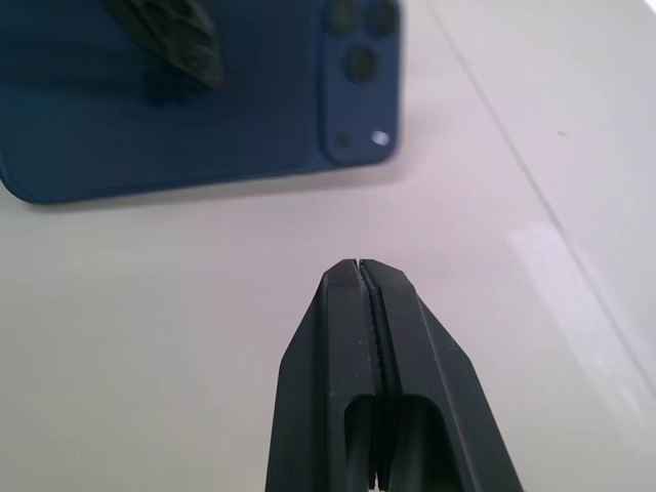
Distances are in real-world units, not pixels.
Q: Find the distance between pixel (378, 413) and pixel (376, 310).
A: 18 mm
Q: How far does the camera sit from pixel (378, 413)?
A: 60 mm
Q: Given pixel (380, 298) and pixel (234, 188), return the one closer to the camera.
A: pixel (380, 298)
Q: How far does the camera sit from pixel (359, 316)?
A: 70 mm
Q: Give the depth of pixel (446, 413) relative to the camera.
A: 56 mm
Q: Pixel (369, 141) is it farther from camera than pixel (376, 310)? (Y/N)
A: Y
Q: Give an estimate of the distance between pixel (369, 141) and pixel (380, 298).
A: 137 mm
